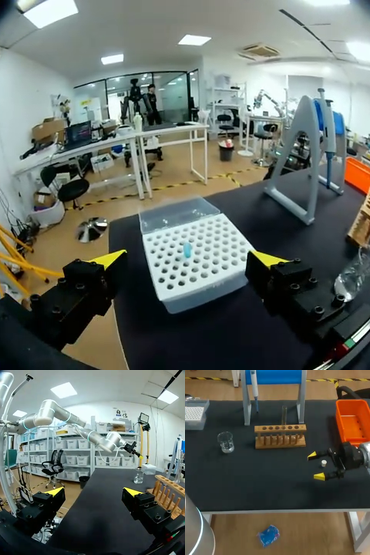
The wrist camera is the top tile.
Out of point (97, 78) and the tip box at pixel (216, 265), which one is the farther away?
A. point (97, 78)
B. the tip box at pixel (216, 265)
A. point (97, 78)
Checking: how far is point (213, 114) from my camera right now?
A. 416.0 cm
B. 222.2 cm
A. 416.0 cm
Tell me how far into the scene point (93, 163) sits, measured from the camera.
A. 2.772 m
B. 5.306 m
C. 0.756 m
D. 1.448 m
A. 2.772 m
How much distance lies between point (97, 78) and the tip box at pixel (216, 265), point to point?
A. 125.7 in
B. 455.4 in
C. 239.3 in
C. 239.3 in
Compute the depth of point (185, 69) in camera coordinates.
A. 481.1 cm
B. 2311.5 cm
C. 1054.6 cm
A. 481.1 cm
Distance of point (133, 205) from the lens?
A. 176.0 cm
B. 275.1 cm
A. 176.0 cm
